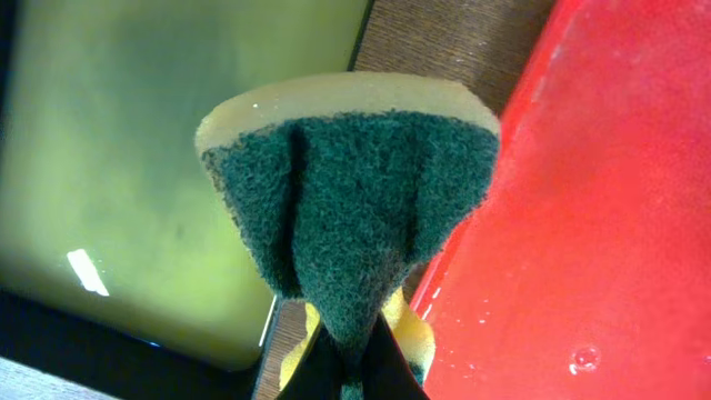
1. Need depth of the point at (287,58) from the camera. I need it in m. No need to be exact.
Roughly 0.18 meters
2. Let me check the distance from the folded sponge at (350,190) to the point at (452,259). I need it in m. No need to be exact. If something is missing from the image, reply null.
Roughly 0.14 meters
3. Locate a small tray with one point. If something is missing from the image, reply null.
(146,167)
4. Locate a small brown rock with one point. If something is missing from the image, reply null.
null
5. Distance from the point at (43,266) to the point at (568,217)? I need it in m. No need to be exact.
Roughly 0.29 meters
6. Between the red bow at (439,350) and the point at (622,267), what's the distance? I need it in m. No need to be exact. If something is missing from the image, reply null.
null
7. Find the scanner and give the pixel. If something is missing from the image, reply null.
null
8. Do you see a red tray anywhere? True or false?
True
